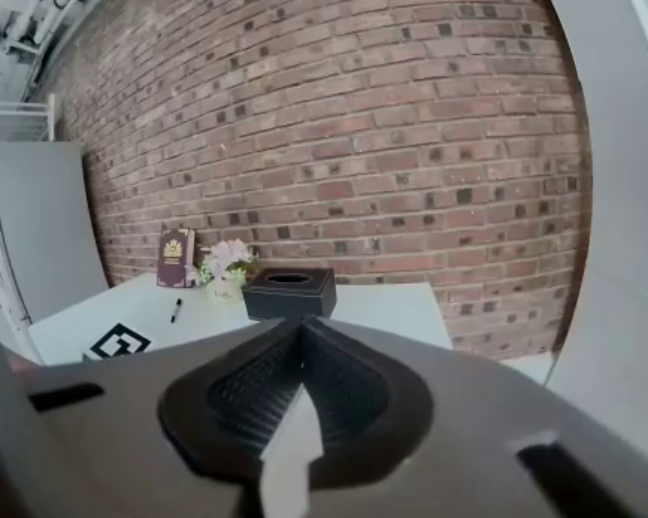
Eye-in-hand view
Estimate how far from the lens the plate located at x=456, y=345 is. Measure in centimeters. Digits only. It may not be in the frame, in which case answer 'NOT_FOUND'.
NOT_FOUND

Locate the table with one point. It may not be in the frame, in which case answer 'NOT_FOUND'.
x=372, y=306

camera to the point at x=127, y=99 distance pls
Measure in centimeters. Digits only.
63.7

